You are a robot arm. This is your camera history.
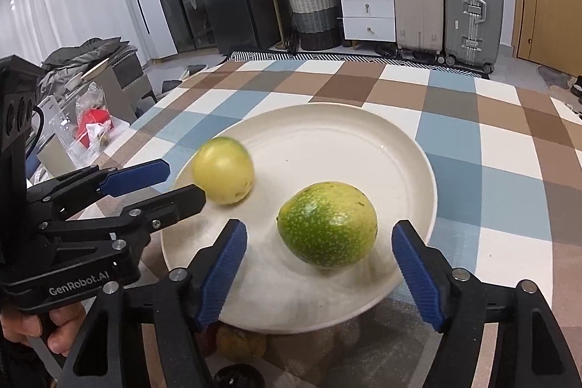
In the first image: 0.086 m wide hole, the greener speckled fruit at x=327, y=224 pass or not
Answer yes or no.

yes

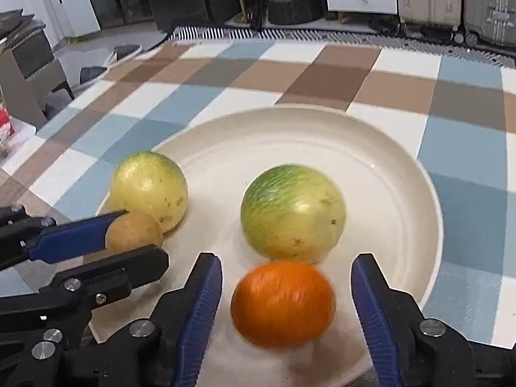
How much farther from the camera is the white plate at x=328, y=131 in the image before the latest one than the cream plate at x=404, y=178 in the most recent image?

0.05 m

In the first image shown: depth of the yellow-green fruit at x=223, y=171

about 0.17 m

